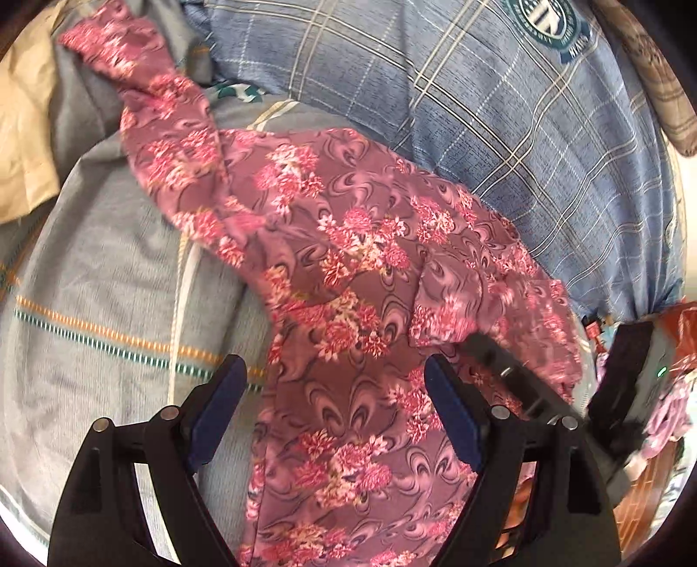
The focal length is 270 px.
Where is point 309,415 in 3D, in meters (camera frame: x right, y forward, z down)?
(-0.018, 0.138, 0.072)

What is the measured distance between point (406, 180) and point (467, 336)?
15.2 centimetres

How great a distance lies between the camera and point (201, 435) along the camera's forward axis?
65mm

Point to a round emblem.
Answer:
[544, 19]

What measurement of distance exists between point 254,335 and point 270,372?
22 millimetres

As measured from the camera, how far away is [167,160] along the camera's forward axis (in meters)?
0.142

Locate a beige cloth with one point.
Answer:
(22, 131)

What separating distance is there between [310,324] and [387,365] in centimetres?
5.8

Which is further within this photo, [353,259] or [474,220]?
[474,220]

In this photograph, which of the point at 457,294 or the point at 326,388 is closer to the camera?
the point at 326,388

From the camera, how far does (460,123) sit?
0.253m

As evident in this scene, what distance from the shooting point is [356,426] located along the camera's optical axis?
14.7 centimetres

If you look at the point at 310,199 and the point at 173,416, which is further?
the point at 310,199

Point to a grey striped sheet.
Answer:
(100, 279)

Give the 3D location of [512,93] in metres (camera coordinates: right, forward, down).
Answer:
(0.208, 0.210, -0.235)

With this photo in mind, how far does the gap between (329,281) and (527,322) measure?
250 millimetres

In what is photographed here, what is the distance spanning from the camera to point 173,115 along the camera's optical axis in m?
0.155

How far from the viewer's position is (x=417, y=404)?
0.552 feet

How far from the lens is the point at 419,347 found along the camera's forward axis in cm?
18.4

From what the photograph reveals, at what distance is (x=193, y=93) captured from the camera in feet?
0.542
